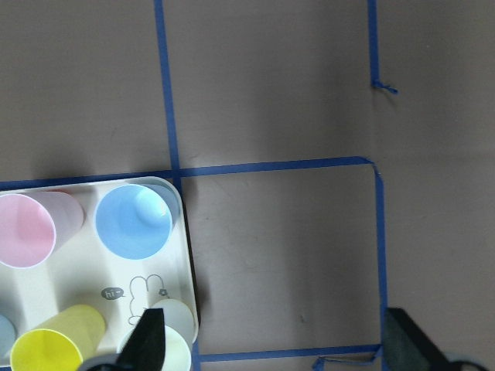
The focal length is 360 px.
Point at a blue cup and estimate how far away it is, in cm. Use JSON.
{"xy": [136, 216], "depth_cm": 39.9}
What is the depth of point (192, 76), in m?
0.401
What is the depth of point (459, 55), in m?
0.398
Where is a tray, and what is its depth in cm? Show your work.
Position in the image: (83, 273)
Edge pixels: (86, 183), (103, 353)
Size in the image = sqrt((103 - 86)^2 + (353 - 183)^2) = 171 px
Physical size: about 21.3 cm
Depth = focal length * physical size / size in the image = 360 * 21.3 / 171 = 44.8 cm
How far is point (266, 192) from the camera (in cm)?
41.9
